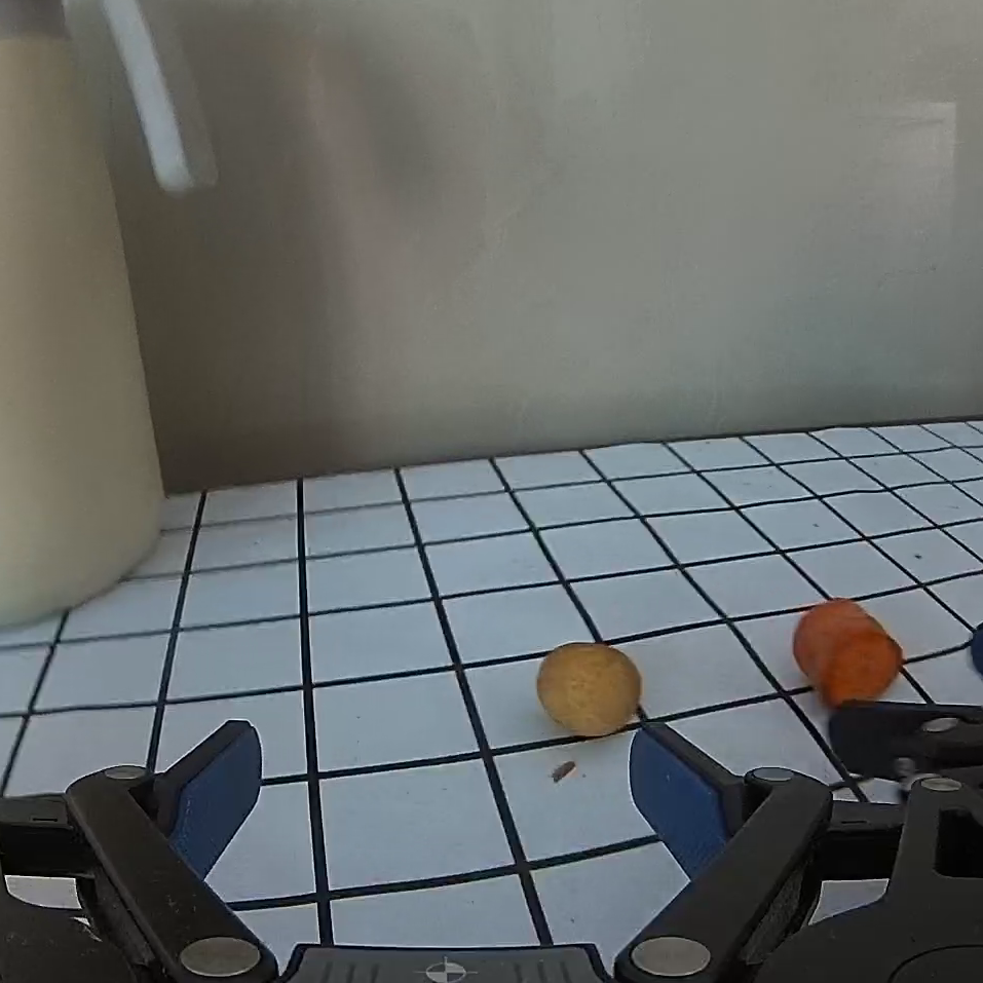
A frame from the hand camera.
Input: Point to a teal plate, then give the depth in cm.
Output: Can't see any teal plate
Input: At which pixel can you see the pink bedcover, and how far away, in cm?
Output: Pink bedcover not found
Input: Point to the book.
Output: Not in this picture
